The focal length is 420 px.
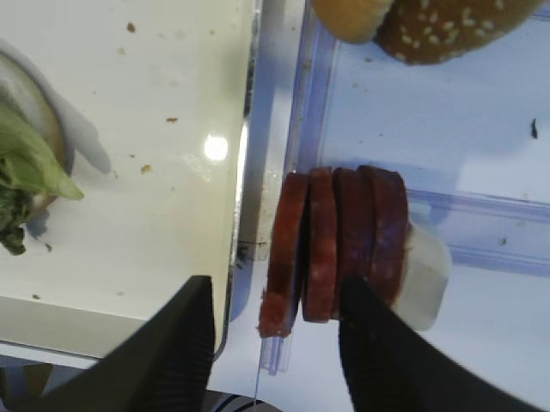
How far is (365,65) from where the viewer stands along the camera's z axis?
180 millimetres

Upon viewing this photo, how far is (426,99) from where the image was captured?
0.18 metres

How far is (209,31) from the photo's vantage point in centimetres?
18.0

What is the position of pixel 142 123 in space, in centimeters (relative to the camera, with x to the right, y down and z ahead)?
(-6.3, -3.3, 19.8)

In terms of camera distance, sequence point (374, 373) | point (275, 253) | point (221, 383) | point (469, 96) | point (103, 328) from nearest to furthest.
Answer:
1. point (374, 373)
2. point (221, 383)
3. point (275, 253)
4. point (469, 96)
5. point (103, 328)

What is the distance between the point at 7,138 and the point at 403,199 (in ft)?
0.54

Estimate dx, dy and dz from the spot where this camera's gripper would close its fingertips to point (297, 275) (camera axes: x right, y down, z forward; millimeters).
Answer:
(7, -4, 30)

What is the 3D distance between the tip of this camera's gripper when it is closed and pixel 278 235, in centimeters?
3.2

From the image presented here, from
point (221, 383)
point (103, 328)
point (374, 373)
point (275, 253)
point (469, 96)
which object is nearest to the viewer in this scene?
point (374, 373)

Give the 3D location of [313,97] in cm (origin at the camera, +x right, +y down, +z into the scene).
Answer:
(1.6, -4.3, 18.8)

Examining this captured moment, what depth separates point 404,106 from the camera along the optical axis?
0.607 feet

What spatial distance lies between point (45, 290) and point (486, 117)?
24.7 centimetres

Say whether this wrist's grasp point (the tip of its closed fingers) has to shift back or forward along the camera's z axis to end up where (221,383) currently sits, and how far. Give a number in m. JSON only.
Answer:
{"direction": "back", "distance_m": 0.024}

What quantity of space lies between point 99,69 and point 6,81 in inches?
1.51

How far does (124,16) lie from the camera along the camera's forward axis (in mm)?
181

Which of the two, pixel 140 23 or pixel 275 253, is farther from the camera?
pixel 140 23

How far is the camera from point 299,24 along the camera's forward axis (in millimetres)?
177

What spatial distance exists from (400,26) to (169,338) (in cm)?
9.8

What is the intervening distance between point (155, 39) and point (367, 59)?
0.09m

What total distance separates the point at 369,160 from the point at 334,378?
122mm

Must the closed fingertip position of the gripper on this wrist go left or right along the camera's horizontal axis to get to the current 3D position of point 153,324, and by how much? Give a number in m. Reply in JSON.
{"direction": "left", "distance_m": 0.026}

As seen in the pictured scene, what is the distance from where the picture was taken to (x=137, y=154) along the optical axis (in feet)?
0.67

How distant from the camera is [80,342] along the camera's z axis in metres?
0.23

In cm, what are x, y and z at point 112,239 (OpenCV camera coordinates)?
(-8.8, 2.4, 22.4)

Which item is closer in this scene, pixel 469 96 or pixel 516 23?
pixel 516 23

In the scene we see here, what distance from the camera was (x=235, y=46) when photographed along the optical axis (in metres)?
0.18

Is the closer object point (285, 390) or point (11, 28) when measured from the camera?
point (11, 28)
